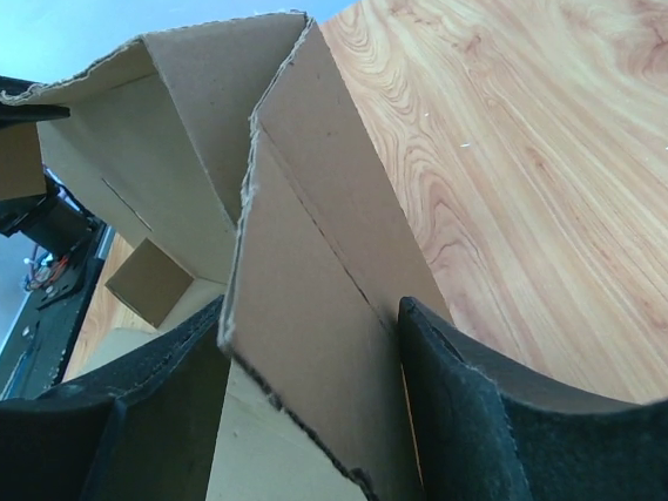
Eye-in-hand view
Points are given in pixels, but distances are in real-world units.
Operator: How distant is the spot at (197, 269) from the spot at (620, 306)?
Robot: Looks like 30 cm.
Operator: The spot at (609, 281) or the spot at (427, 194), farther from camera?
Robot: The more distant is the spot at (427, 194).
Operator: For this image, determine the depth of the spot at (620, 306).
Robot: The depth is 22 cm.
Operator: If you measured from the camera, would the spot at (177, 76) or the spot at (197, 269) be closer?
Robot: The spot at (177, 76), I think.
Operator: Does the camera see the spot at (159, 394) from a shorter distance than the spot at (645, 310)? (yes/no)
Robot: yes
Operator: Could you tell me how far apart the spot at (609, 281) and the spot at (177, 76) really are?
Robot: My estimate is 22 cm.
